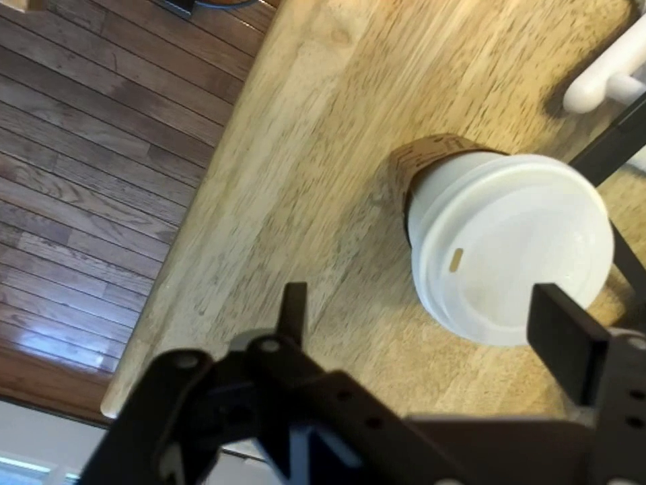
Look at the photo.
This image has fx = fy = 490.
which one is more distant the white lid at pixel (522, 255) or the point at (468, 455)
the white lid at pixel (522, 255)
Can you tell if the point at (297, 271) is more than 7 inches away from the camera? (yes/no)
yes
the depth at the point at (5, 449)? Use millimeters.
1385 millimeters
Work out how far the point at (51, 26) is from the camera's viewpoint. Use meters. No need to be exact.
1.11 meters
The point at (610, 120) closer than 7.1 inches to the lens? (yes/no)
no
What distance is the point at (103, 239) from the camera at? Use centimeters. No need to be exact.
134 centimeters
